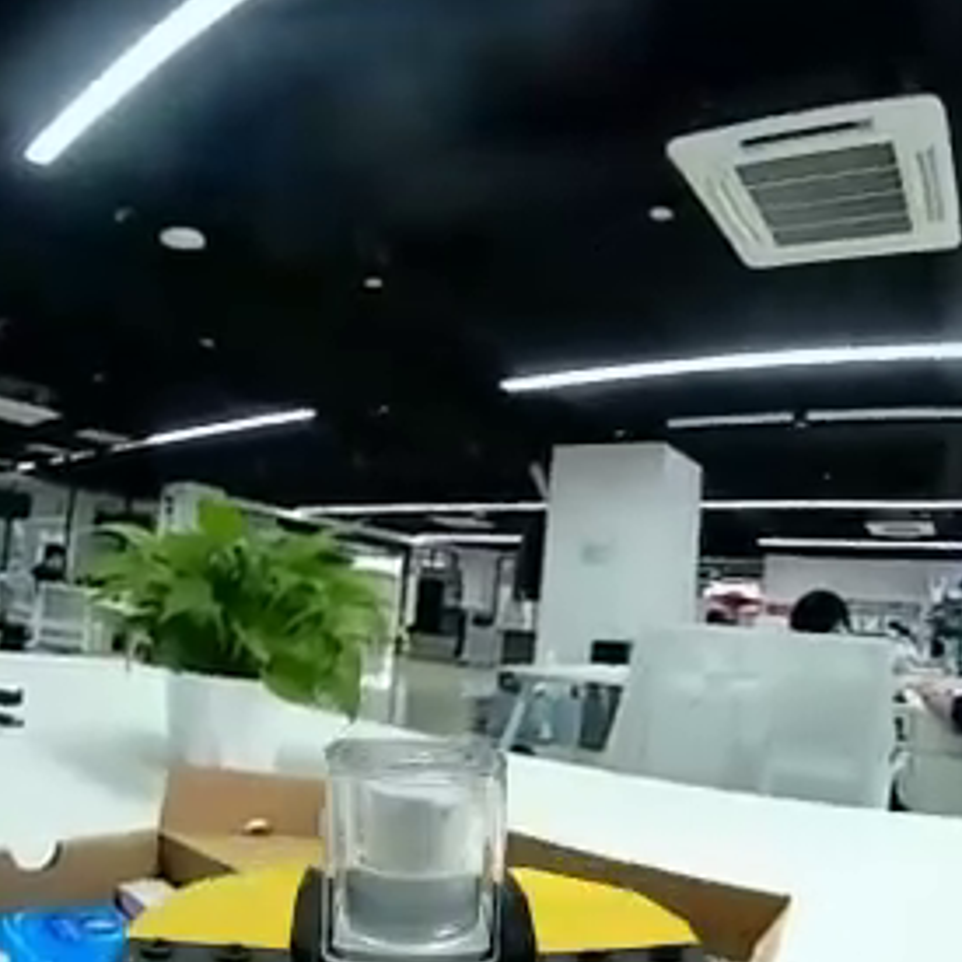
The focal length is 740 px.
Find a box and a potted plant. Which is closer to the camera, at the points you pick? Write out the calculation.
Box: pixel (229, 823), depth ~ 40.4 cm
Potted plant: pixel (243, 606), depth ~ 81.4 cm
Depths: 40.4 < 81.4
Answer: box
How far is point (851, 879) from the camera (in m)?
0.546
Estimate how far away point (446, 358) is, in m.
4.261
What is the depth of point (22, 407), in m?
4.832
